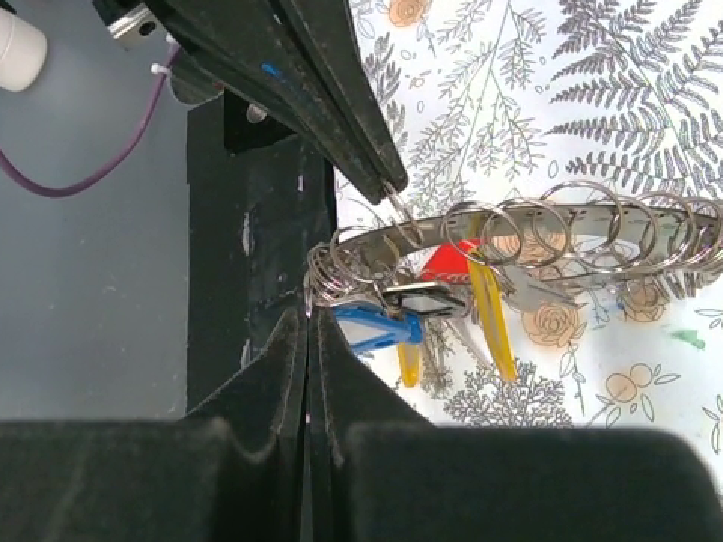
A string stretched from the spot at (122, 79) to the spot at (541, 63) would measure 38.0 cm.
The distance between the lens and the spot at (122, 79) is 52.0 cm.
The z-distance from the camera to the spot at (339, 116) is 15.0 cm.
